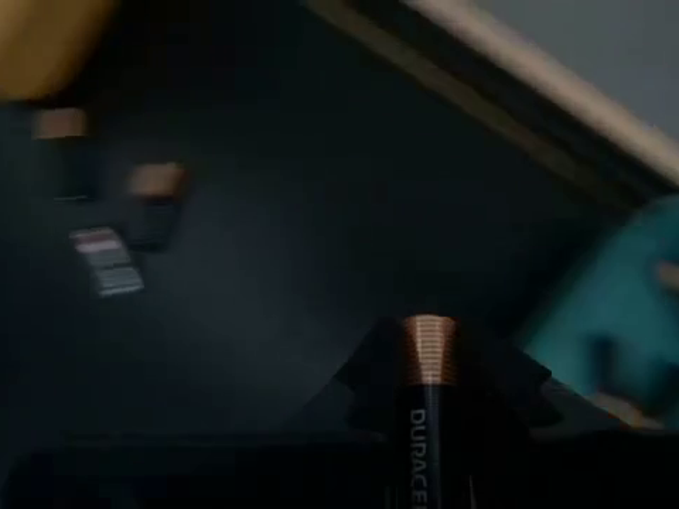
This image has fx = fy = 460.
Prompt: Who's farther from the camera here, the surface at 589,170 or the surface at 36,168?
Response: surface at 36,168

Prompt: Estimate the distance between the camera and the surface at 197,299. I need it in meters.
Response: 0.269

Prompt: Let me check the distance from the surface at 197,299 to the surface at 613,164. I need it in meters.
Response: 0.240

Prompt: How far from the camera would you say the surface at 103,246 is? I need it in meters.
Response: 0.272

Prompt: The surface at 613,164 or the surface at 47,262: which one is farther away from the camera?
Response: surface at 47,262

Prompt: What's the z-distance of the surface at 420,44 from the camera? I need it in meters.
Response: 0.247

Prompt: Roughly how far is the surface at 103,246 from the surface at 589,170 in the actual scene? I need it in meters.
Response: 0.274

